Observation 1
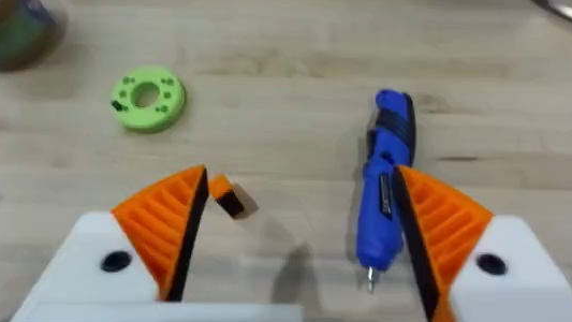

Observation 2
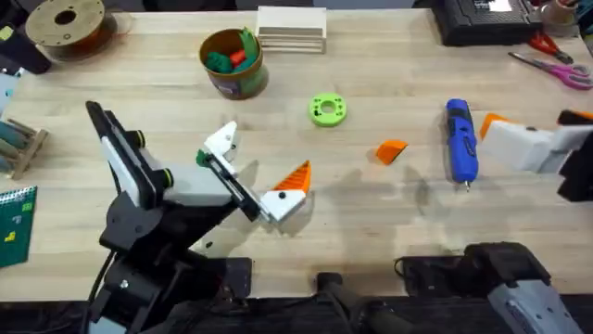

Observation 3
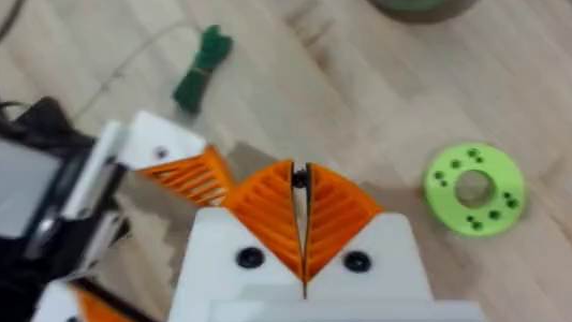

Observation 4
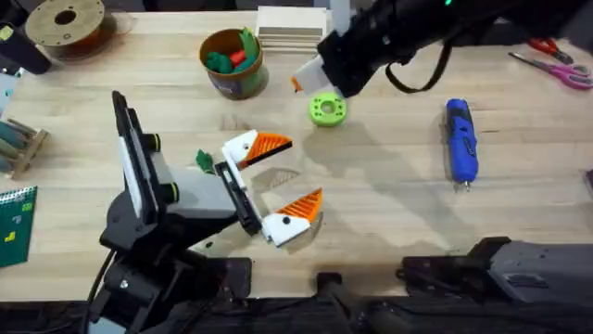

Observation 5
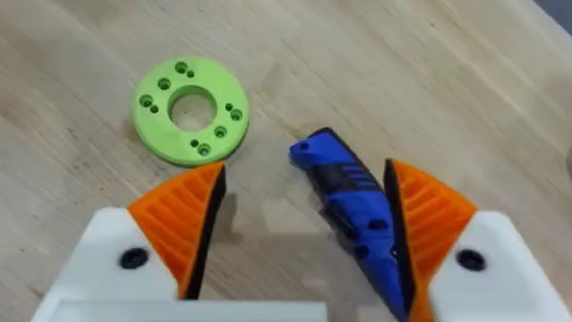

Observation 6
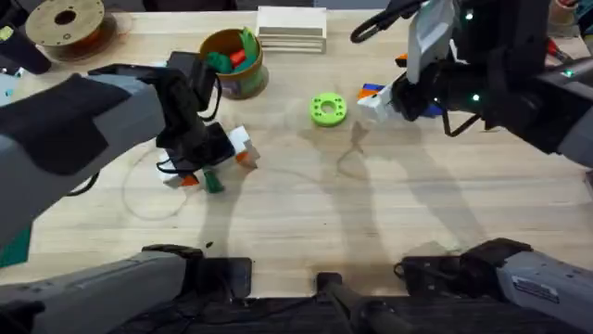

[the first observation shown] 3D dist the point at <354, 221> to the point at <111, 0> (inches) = 18.6
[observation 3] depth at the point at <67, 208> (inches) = 10.1
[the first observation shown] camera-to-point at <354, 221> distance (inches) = 17.4
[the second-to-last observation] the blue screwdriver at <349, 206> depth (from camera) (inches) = 11.7
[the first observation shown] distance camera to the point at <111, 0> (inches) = 22.7
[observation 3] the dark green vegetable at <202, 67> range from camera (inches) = 17.2
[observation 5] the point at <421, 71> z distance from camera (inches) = 15.3
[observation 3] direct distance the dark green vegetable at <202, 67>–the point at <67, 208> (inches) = 9.1
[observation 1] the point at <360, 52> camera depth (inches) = 20.4
